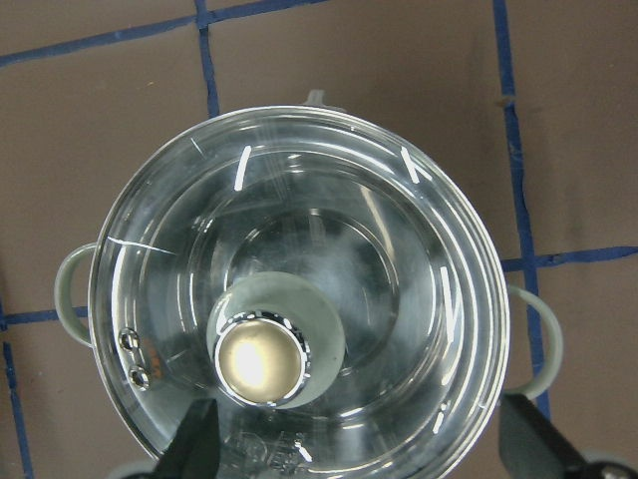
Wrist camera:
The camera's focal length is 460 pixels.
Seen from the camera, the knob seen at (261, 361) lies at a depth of 20.1 cm.
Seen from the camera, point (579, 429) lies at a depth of 37.3 cm.
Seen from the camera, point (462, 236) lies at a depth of 25.0 cm.
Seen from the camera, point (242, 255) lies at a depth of 35.1 cm.
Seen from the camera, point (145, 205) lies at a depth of 27.6 cm.
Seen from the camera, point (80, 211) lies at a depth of 41.8 cm.
